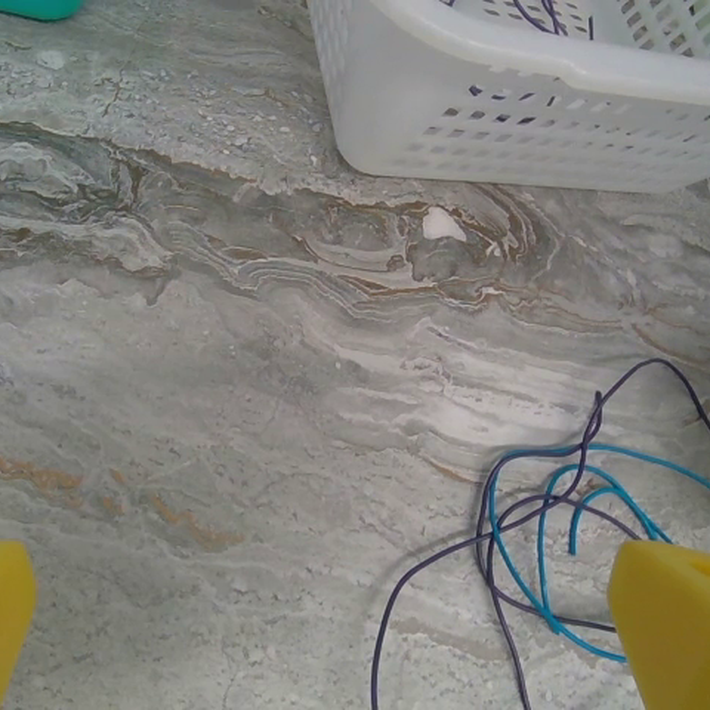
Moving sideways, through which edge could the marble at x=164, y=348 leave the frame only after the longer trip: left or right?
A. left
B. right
B

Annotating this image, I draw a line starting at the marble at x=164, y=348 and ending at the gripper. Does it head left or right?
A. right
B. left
A

